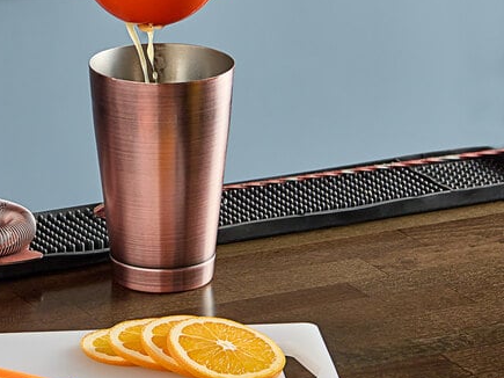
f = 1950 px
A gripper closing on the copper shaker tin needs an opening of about 0.08 metres.
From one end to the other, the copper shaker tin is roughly 0.16 metres.
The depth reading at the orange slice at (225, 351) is 1.17 metres.
